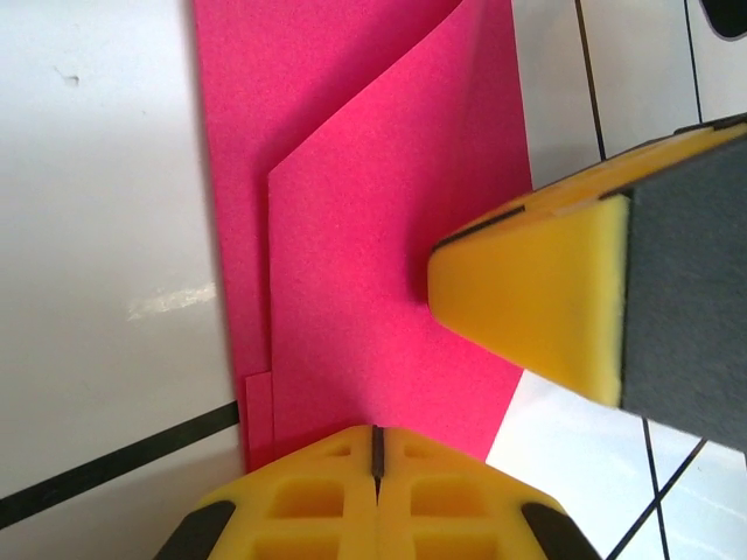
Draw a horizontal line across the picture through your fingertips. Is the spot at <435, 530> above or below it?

below

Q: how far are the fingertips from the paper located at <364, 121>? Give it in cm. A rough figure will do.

7

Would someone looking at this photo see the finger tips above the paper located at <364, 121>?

no

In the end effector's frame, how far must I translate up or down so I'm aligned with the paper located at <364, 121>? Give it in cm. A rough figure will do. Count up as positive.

6

